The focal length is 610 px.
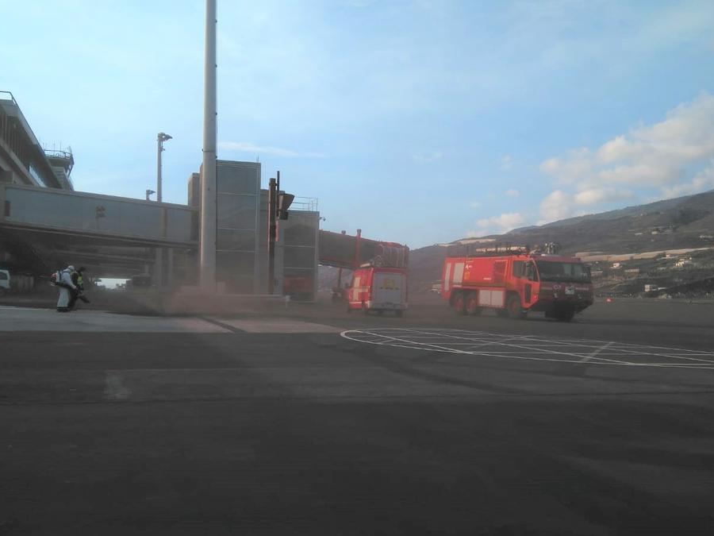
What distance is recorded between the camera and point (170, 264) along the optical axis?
61.0 m

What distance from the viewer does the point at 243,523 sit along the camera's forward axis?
371 cm

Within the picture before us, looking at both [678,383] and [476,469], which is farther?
[678,383]

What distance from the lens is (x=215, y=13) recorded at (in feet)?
104

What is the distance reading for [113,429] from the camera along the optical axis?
5.66 metres

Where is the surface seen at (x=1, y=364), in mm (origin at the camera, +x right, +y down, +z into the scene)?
(-5271, 1435, 9033)

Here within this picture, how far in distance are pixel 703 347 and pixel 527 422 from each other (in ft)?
34.5

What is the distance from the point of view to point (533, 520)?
12.6ft

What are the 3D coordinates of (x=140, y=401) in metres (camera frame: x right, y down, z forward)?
(-2.46, 1.51, 6.91)

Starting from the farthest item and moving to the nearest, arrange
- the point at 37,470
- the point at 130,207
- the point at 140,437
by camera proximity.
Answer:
the point at 130,207, the point at 140,437, the point at 37,470

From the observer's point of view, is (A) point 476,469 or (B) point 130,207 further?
(B) point 130,207

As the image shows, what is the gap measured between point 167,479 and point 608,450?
147 inches

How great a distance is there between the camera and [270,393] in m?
7.52

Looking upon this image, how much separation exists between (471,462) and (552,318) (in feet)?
77.4

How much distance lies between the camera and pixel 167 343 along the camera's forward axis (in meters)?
12.4

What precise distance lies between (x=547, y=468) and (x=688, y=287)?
2087 inches

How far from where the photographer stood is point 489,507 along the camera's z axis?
13.2ft

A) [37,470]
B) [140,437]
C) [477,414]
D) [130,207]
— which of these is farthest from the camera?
[130,207]

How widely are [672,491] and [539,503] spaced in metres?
1.10

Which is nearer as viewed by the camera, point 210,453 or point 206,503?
point 206,503

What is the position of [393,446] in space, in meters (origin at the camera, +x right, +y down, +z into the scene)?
(0.32, 1.57, 5.38)

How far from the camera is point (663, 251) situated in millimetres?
74158

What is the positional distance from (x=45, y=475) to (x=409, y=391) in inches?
181
